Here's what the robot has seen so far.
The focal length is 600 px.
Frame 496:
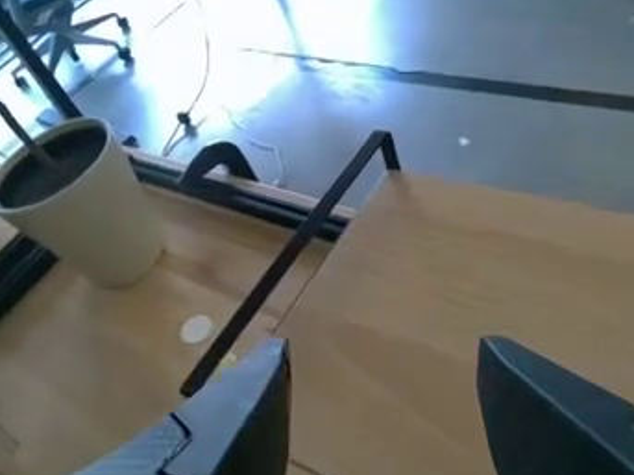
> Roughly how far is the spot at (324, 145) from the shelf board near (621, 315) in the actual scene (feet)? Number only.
6.2
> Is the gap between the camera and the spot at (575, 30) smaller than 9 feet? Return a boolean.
true
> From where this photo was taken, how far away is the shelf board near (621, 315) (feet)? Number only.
0.9
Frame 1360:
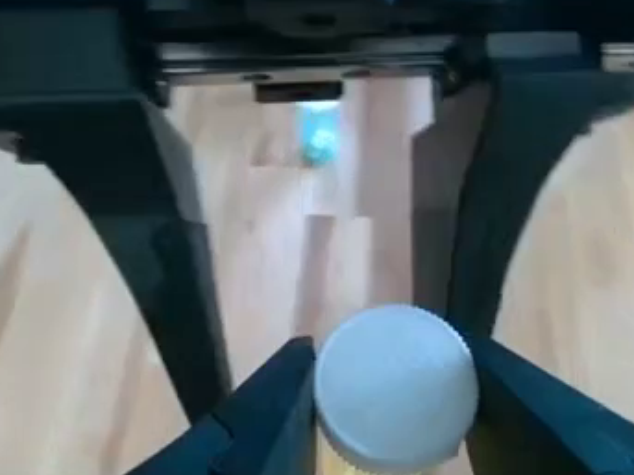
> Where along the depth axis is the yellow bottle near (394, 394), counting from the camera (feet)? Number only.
0.3
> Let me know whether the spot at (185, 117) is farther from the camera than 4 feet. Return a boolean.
false
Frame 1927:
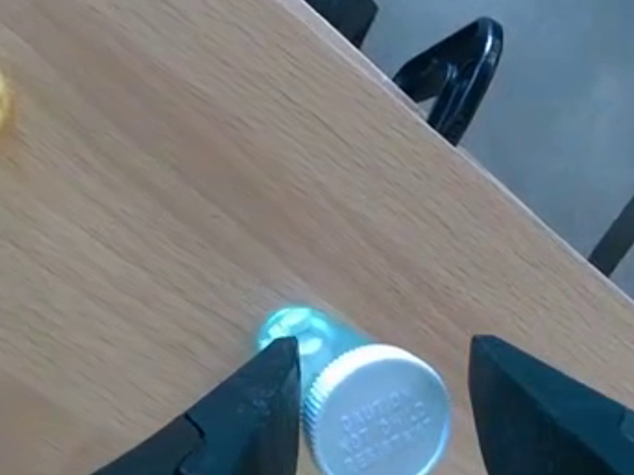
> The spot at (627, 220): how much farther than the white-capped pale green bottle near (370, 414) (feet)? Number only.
3.9
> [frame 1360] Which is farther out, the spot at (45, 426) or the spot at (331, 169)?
spot at (331, 169)
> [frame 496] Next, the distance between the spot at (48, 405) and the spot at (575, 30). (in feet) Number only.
7.0
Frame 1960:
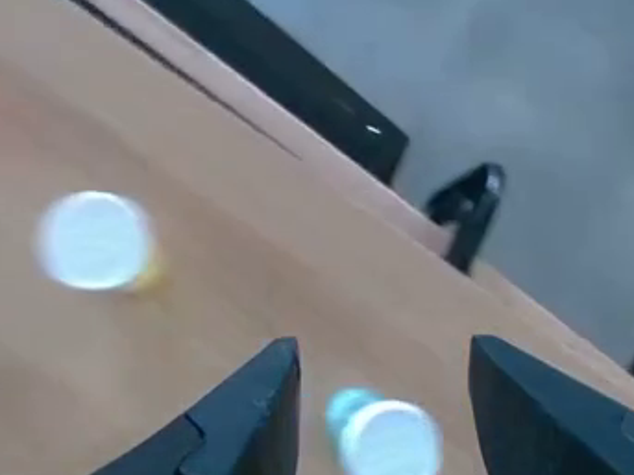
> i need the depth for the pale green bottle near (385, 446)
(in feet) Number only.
0.5
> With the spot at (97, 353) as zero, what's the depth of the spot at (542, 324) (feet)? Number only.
0.1
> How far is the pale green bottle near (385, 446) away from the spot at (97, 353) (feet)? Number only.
0.4
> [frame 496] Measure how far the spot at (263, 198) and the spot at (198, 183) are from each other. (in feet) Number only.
0.3
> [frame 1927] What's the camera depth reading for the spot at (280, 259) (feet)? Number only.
0.6
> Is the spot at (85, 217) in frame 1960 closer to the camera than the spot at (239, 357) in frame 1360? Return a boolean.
true
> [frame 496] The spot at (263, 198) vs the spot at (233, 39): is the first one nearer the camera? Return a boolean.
true
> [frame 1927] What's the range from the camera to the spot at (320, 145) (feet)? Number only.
0.6
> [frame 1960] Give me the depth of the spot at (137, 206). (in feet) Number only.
0.7
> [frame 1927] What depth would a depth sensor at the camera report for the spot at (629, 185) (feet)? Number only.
4.2
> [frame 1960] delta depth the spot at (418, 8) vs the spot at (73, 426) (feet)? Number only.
3.6
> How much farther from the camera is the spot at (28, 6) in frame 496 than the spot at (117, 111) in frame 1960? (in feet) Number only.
8.5
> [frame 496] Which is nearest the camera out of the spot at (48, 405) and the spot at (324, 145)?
spot at (48, 405)
